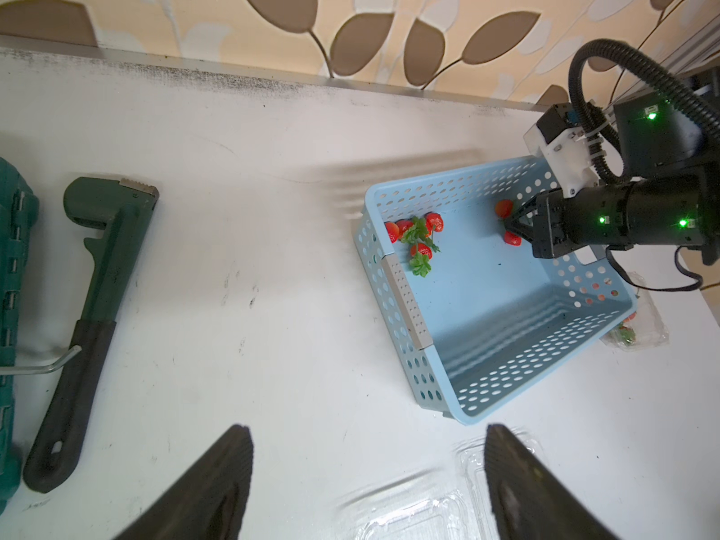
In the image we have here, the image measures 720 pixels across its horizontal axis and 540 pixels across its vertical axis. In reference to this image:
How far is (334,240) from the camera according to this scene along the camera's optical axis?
34.2cm

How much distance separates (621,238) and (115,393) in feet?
1.496

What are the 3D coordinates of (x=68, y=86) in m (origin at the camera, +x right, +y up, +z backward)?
(-0.291, 0.172, -0.308)

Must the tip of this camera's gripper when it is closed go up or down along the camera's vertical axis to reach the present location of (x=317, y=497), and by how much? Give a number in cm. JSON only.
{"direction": "down", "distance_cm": 13.0}

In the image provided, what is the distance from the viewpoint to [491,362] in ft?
1.115

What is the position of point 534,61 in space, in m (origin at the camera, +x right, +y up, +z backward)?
(0.302, 0.336, -0.507)

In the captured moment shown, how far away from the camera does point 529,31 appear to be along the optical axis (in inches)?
17.98

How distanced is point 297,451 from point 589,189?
367 mm

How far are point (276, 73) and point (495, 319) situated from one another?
0.416 meters

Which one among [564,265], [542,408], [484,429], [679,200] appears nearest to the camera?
[679,200]

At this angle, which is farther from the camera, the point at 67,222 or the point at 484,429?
the point at 484,429

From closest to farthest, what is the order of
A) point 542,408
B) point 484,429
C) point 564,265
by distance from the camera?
1. point 484,429
2. point 542,408
3. point 564,265

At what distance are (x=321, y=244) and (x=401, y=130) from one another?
0.217 m

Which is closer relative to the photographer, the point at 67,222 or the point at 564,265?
the point at 67,222

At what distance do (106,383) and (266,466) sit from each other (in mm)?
139

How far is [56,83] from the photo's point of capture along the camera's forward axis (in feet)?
1.001

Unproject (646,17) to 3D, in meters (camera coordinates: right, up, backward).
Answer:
(0.480, 0.394, -0.484)

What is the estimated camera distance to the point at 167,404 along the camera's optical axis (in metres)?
0.248

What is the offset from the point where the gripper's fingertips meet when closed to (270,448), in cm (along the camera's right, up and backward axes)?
(-7.9, -9.2, -16.3)

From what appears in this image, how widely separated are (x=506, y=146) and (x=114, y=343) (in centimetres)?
57.3

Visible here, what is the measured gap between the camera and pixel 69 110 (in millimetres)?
301

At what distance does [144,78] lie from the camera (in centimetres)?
33.7

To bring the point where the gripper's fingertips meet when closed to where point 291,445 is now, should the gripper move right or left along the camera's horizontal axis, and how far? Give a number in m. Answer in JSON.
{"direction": "left", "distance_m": 0.062}

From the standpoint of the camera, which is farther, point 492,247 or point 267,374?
point 492,247

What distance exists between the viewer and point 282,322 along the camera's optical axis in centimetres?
29.5

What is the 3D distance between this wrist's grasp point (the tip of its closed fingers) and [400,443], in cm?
22.6

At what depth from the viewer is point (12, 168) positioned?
0.235m
